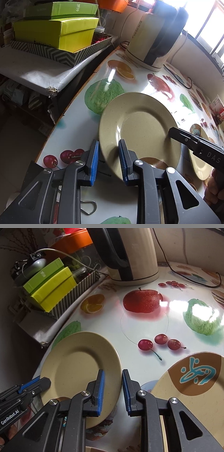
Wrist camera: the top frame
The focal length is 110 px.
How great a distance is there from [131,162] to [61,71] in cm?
20.6

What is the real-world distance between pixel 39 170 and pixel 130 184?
0.108m

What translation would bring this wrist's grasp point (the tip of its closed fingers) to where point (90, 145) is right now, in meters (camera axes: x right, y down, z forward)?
(-0.023, 0.004, 0.004)

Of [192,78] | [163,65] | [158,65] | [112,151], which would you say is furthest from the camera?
[192,78]

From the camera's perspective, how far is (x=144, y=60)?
0.286 metres

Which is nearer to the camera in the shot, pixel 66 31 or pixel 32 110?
pixel 66 31

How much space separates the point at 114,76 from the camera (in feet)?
0.738

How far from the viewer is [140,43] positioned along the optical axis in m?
0.264

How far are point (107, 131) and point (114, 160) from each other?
36 mm

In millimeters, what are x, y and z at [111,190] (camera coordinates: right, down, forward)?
(1, 99, 108)

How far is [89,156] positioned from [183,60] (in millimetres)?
646

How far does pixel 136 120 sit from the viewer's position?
0.513 ft

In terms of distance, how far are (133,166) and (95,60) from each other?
30.0 cm

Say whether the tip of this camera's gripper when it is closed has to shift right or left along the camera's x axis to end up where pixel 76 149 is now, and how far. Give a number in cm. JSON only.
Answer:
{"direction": "left", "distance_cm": 4.0}

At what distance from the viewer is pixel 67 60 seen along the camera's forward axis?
7.68 inches

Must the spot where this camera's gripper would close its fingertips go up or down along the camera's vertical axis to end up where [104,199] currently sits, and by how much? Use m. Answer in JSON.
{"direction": "down", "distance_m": 0.069}

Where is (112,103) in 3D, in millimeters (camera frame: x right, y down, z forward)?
(1, -12, 144)

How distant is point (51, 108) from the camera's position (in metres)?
0.410

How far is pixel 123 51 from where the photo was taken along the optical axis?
33.4 cm

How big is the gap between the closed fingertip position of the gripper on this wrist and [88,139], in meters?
0.027

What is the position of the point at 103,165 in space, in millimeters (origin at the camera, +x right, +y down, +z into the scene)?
(-11, 69, 124)

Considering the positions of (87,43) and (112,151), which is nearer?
(112,151)

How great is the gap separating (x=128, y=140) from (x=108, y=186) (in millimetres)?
68

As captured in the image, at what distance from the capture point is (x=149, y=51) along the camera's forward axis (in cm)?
26.1

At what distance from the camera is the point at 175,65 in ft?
1.582

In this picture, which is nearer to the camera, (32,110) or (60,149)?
(60,149)

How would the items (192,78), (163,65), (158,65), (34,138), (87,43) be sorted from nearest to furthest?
1. (87,43)
2. (158,65)
3. (163,65)
4. (192,78)
5. (34,138)
